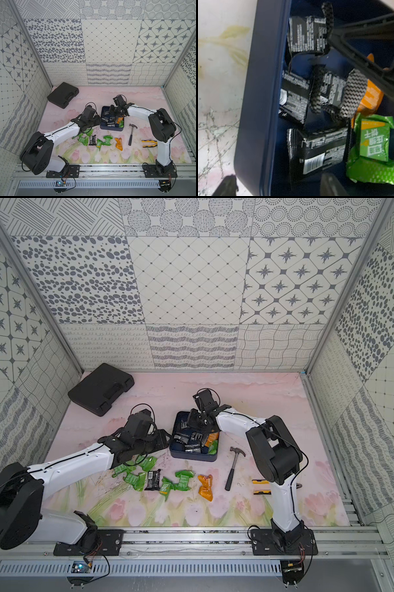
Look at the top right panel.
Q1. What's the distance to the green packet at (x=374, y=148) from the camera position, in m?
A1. I'd estimate 0.240 m.

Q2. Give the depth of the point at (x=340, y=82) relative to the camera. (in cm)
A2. 22.2 cm or so.

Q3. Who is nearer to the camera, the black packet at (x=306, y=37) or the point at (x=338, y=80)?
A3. The black packet at (x=306, y=37).

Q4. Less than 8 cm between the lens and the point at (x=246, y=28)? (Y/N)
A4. N

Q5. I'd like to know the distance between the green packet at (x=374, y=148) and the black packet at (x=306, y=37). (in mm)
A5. roughly 148 mm

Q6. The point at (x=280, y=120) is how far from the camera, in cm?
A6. I'd estimate 19.6 cm.

